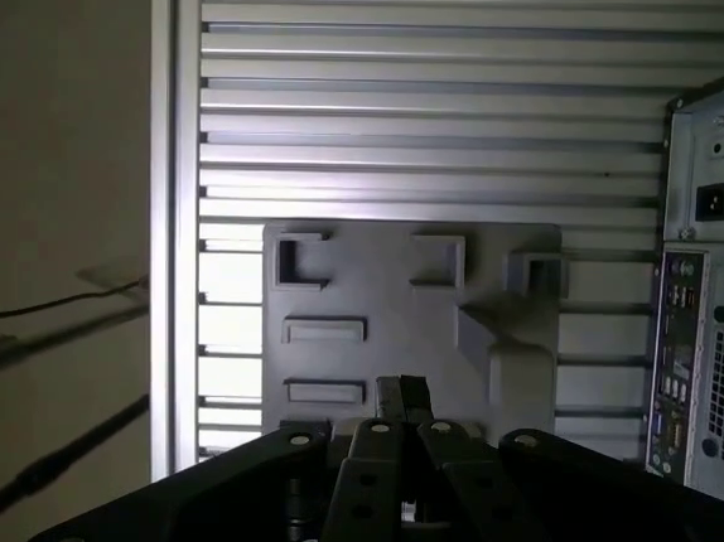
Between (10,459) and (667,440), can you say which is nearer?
(667,440)

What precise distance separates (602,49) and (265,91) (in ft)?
0.80

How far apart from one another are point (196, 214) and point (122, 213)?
901mm

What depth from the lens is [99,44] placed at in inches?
44.45

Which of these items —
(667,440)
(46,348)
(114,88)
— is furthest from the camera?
(114,88)

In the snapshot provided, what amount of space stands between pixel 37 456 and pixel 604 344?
1.33 meters

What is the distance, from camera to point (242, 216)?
0.37 meters

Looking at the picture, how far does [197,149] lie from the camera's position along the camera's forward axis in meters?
0.37

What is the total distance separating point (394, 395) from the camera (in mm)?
156

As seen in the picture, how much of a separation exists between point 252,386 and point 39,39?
3.885ft

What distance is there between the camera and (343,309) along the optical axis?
363mm

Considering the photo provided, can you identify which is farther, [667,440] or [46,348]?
[46,348]

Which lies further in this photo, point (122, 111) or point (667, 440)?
point (122, 111)

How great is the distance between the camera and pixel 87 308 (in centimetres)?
117.9

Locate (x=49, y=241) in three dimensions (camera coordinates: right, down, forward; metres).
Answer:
(-0.739, -0.070, 1.169)

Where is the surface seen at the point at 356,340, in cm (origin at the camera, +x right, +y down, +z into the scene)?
(-0.4, 5.0, 35.9)

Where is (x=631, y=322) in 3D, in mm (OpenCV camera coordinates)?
(199, 38, 367)

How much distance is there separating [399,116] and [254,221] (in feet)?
0.43

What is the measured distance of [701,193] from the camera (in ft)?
1.09

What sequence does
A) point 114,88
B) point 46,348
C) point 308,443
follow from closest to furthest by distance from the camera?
point 308,443, point 46,348, point 114,88

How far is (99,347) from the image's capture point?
3.857 ft

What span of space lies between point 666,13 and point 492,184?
0.17 metres

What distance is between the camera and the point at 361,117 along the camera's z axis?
0.36 metres
